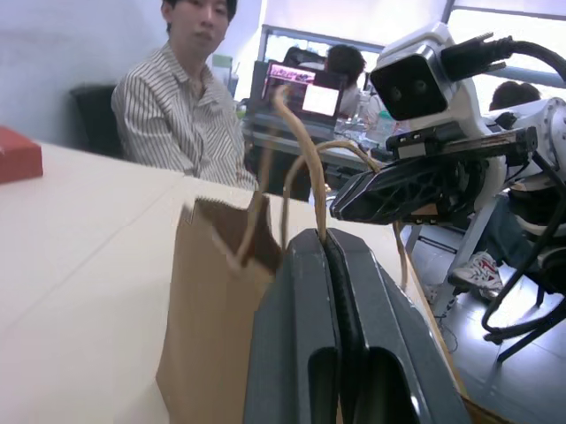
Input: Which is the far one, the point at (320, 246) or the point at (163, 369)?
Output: The point at (163, 369)
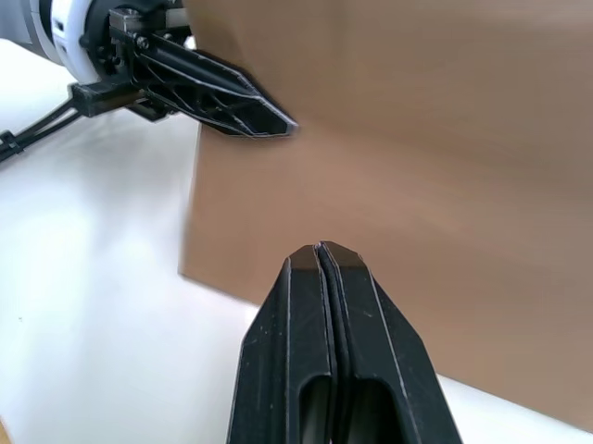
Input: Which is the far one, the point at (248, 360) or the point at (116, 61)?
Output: The point at (116, 61)
